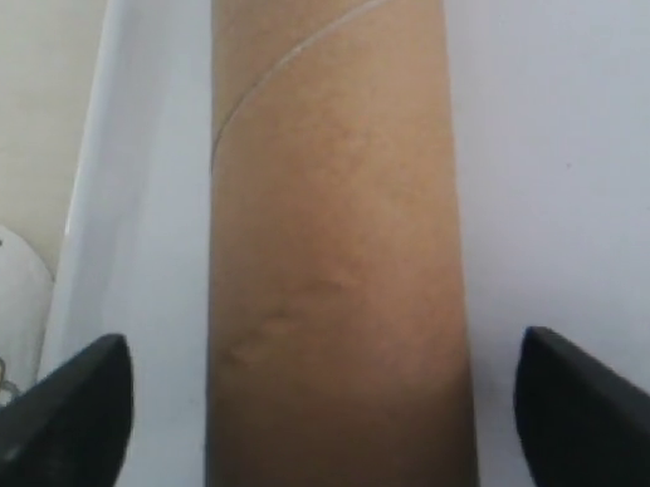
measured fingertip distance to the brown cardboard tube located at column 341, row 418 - 1 in
